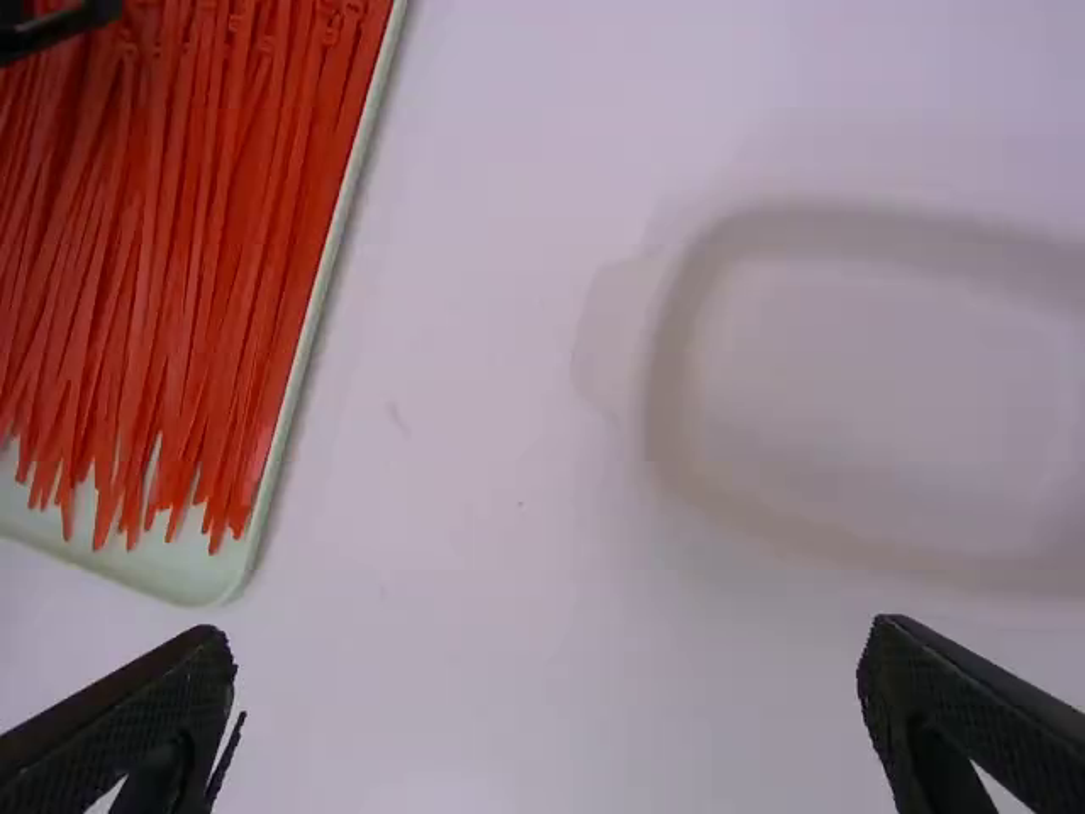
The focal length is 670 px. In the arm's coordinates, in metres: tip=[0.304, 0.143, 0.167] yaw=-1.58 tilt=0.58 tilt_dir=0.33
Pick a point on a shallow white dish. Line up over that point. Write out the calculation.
Shallow white dish: at (863, 390)
Going straight down, the gripper lands at: (652, 534)
Error right in the image ~ 0.088 m
Error up in the image ~ 0.060 m
Image right, in the arm's axes = (cos(yaw), sin(yaw)) = (cos(-1.58), sin(-1.58)) = (-0.009, -1.000)
Image up, in the arm's axes = (-sin(yaw), cos(yaw)) = (1.000, -0.009)
Move = error right * image right + error up * image up = 0.088 * (-0.009, -1.000) + 0.060 * (1.000, -0.009) = (0.059, -0.089) m
New position = tip + move = (0.304, 0.143) + (0.059, -0.089) = (0.363, 0.054) m
Length of the move = sqrt(0.059**2 + (-0.089)**2) = 0.107 m
Lined up before moving (within 0.02 m)? 0.107 >= 0.02, so no
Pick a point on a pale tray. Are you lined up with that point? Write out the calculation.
Pale tray: at (178, 575)
Going straight down, the gripper lands at: (652, 534)
Error right in the image ~ -0.241 m
Error up in the image ~ -0.023 m
Image right, in the arm's axes = (cos(yaw), sin(yaw)) = (cos(-1.58), sin(-1.58)) = (-0.009, -1.000)
Image up, in the arm's axes = (-sin(yaw), cos(yaw)) = (1.000, -0.009)
Move = error right * image right + error up * image up = -0.241 * (-0.009, -1.000) + (-0.023) * (1.000, -0.009) = (-0.021, 0.241) m
New position = tip + move = (0.304, 0.143) + (-0.021, 0.241) = (0.283, 0.384) m
Length of the move = sqrt((-0.021)**2 + 0.241**2) = 0.242 m
Lined up (within 0.02 m)? 0.242 >= 0.02, so no
